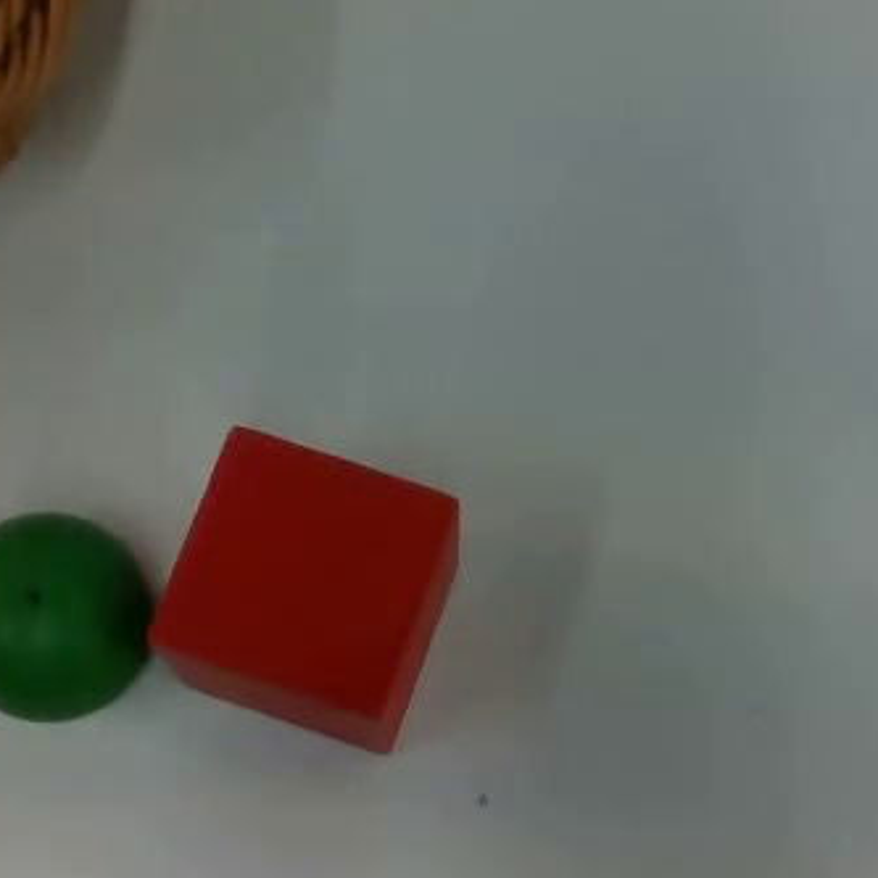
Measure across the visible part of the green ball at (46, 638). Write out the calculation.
Actual size ≈ 4.4 cm
Opposite edges: (46, 512), (46, 721)
Size in the image = 721 − 512 = 209 px
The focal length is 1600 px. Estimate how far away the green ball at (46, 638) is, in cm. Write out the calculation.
Depth = focal length × actual size ÷ size in the image = 1600 × 4.4 ÷ 209 = 33.7 cm
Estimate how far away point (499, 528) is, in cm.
37.5
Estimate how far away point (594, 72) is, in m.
0.408
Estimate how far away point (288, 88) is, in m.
0.407
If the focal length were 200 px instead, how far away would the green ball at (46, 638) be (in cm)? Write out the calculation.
Depth = focal length × actual size ÷ size in the image = 200 × 4.4 ÷ 209 = 4.2 cm
